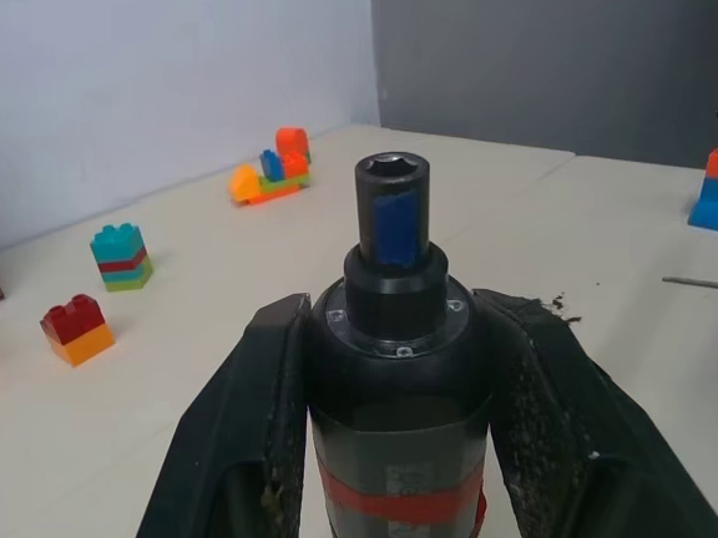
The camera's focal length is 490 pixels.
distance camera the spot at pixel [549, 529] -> 6.7 centimetres
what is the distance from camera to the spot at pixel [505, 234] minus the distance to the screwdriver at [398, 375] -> 36.1 centimetres
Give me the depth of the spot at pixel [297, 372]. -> 7.8 centimetres
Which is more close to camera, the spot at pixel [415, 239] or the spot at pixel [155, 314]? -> the spot at pixel [415, 239]
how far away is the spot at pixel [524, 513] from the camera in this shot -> 7.5 centimetres
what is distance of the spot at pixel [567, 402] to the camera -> 6.4 centimetres
